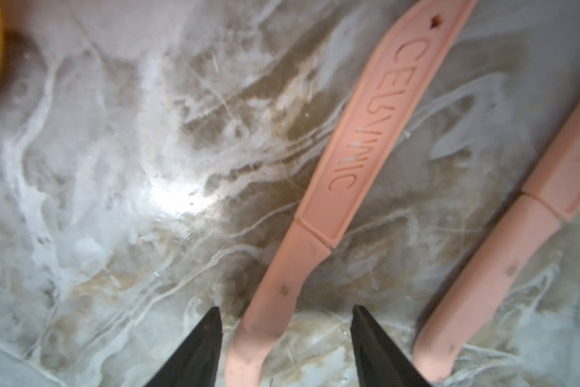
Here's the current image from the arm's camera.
> Looking at the image, how far left or right of the fingertips is the salmon-pink fruit knife at [408, 56]?
(A) left: 1.3 inches
(B) right: 1.3 inches
B
> Approach-axis distance from fingertips to the salmon-pink fruit knife at [408, 56], please.
0.4 inches
